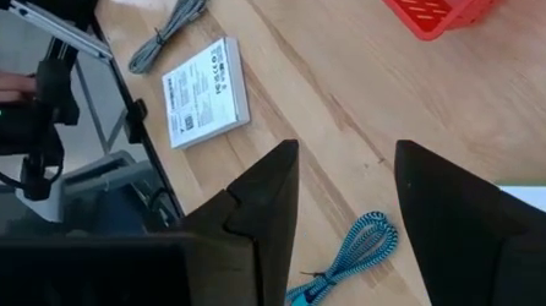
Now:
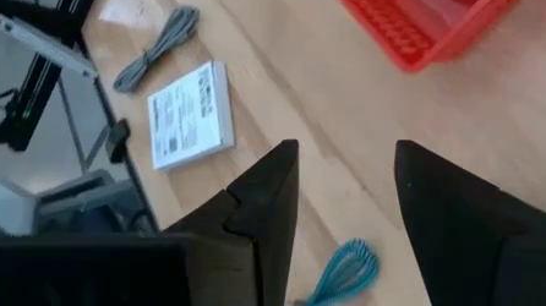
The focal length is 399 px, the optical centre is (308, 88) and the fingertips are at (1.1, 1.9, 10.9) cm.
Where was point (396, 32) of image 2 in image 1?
out of view
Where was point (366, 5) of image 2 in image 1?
out of view
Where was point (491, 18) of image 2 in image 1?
out of view
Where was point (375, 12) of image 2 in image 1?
out of view
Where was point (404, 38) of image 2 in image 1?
[420, 5]
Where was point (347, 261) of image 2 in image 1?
[365, 233]
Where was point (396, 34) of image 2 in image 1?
[411, 1]
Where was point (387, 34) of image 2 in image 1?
[402, 1]
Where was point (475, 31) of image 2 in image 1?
out of view
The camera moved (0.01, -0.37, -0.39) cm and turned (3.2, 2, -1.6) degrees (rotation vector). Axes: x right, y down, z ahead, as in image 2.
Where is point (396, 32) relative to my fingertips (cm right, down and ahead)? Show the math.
Same point in image 1: out of view, so can't triangulate
Depth ≈ 24.1 cm
Right of the camera = (x − centre x) × depth / focal length = (396 − 308) × 24.1 / 399 = 5.3 cm
Down from the camera = (y − centre y) × depth / focal length = (32 − 88) × 24.1 / 399 = -3.4 cm
From the fingertips = (right, down, depth) − fingertips = (5.3, -3.4, 24.1) − (1.1, 1.9, 10.9) = (4.2, -5.3, 13.2) cm
Would closing now pinch that exact spot? no
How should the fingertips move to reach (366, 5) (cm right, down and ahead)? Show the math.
Same point in image 1: out of view, so can't triangulate
Depth ≈ 24.9 cm
Right of the camera = (x − centre x) × depth / focal length = (366 − 308) × 24.9 / 399 = 3.6 cm
Down from the camera = (y − centre y) × depth / focal length = (5 − 88) × 24.9 / 399 = -5.2 cm
From the fingertips = (right, down, depth) − fingertips = (3.6, -5.2, 24.9) − (1.1, 1.9, 10.9) = (2.5, -7.1, 14.0) cm
Would closing now pinch that exact spot? no
